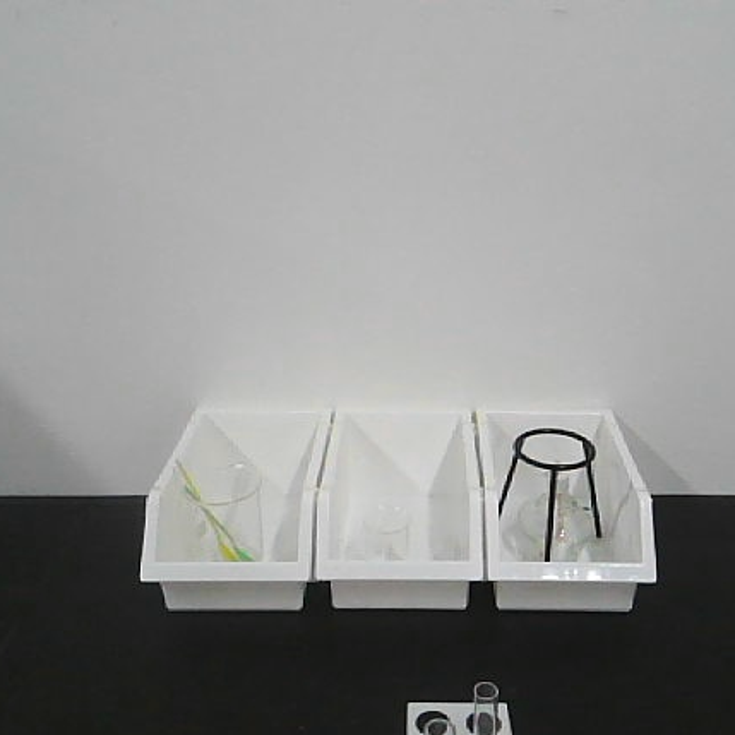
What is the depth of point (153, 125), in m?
0.84
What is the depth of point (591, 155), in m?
0.84
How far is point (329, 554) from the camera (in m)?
0.78
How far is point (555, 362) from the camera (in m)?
0.93
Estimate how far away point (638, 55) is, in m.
0.81
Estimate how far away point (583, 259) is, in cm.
88.3
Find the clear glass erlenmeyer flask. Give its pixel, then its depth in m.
(555, 525), 0.872 m
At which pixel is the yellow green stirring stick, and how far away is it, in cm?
(227, 540), 86.3 cm
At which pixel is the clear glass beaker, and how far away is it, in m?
(233, 516), 0.935 m
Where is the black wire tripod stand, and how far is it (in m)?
(521, 458), 0.955 m
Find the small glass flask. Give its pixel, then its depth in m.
(386, 538), 0.897 m
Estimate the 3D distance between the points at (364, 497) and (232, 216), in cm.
34.7
